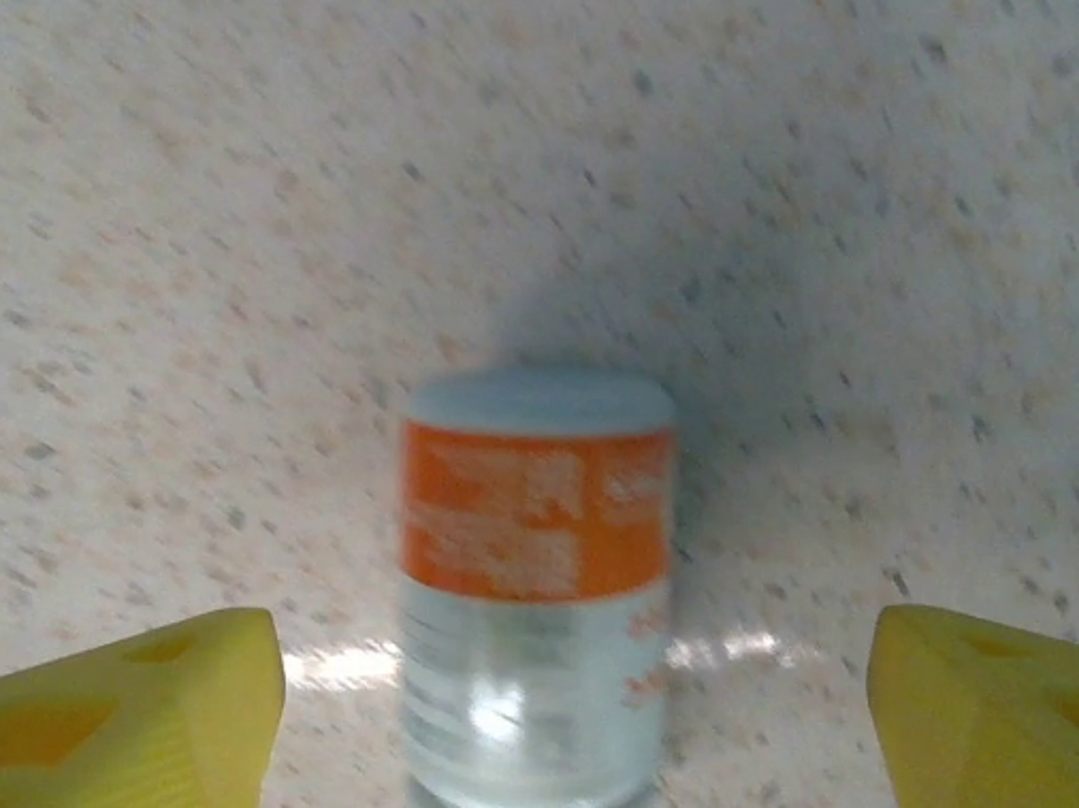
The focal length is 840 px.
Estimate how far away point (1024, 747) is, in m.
0.064
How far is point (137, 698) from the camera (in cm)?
7.0
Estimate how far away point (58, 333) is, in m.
0.177
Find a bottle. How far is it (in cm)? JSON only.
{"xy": [538, 610], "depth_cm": 11.7}
